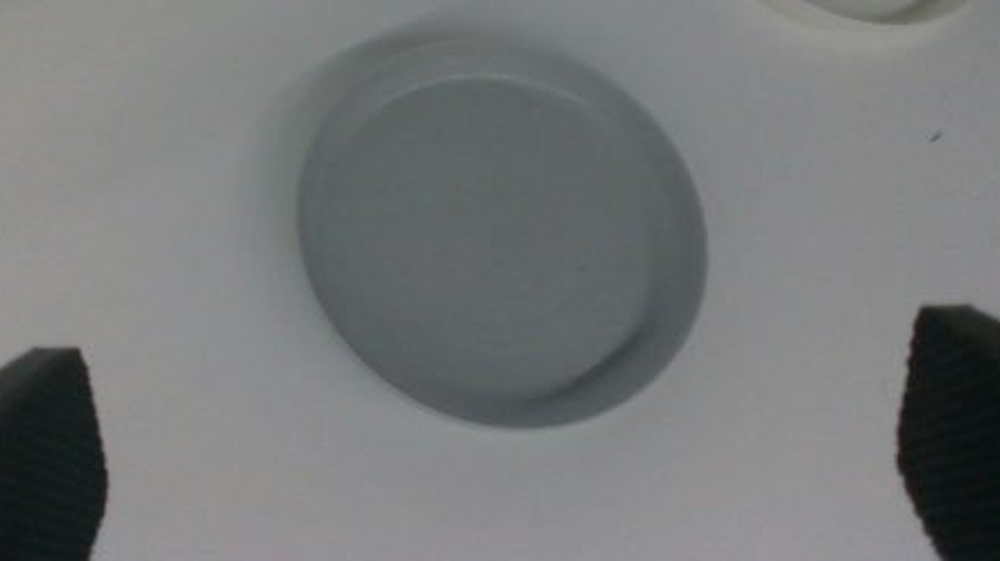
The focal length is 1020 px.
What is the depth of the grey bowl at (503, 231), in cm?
45.8
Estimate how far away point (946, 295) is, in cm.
50.0
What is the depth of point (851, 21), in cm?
55.4
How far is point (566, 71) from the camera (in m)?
0.50
